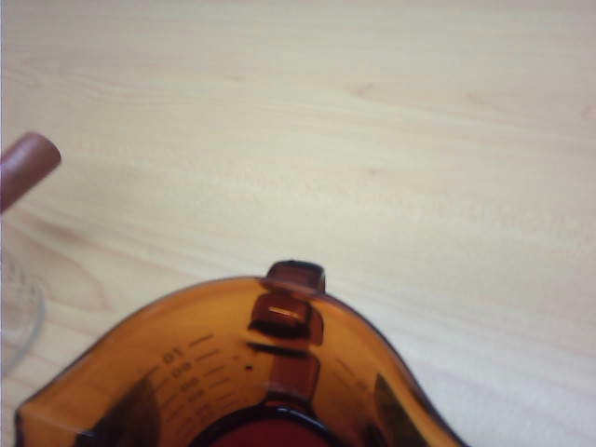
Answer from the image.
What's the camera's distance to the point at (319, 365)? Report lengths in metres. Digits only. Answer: 0.090
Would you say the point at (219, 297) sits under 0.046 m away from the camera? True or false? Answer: False
